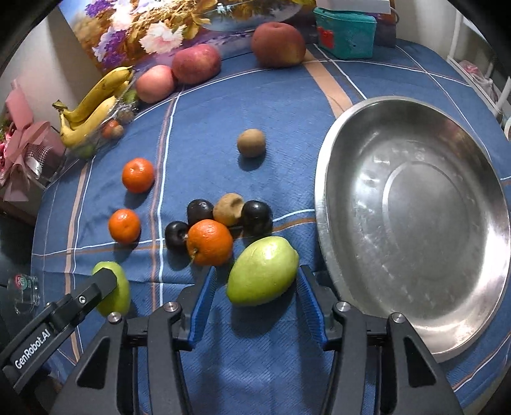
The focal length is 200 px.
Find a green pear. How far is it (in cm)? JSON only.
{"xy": [263, 271], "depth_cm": 11.4}
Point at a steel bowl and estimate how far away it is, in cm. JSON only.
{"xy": [323, 198], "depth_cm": 11.7}
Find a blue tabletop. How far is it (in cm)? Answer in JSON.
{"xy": [208, 105], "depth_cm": 21.3}
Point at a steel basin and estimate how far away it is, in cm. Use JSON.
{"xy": [415, 223], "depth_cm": 12.3}
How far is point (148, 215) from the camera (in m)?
0.185
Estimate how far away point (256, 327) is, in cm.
13.0
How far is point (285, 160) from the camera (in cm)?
16.3
